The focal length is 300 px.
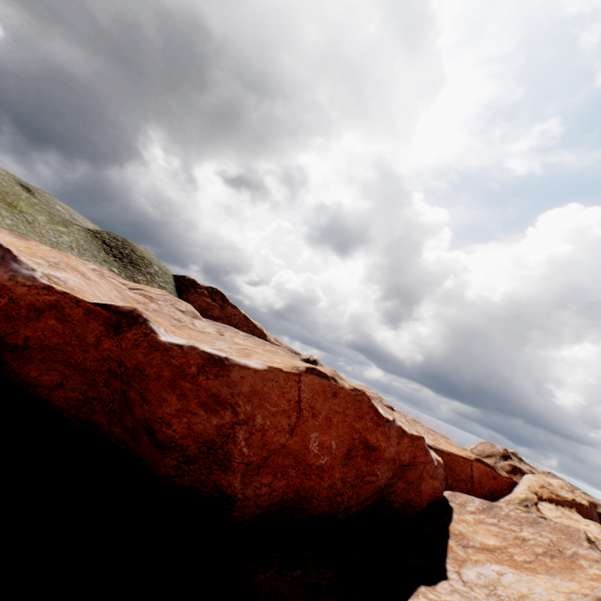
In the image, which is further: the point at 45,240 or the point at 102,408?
the point at 45,240

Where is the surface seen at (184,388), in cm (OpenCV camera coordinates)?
(-504, 381, 1305)

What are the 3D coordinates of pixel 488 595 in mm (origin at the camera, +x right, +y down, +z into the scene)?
(9560, 14996, 15258)

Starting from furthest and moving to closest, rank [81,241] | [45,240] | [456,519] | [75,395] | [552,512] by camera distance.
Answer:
[81,241] > [45,240] > [552,512] > [456,519] > [75,395]

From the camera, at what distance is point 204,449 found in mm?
13820

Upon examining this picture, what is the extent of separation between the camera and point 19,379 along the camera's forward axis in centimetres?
1402

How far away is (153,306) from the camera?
862 inches

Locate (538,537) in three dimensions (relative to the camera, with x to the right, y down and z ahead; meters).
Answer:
(15.65, 15.58, 19.75)

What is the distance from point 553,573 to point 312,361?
23.5 metres

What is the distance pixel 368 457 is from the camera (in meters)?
18.6

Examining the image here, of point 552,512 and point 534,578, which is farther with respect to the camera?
point 552,512

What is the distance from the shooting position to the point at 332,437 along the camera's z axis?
1628cm

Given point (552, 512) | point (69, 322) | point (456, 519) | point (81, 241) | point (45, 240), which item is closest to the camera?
point (69, 322)

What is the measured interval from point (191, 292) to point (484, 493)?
2190 inches

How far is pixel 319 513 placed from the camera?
57.6 feet

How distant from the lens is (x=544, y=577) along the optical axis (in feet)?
54.2

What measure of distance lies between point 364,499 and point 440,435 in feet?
189

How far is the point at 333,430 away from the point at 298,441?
2183 mm

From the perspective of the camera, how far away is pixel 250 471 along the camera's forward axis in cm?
1445

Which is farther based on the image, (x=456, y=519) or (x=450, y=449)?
(x=450, y=449)

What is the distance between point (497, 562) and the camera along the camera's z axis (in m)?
18.0

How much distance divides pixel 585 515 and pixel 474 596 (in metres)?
29.9

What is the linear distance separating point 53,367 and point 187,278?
1966 inches
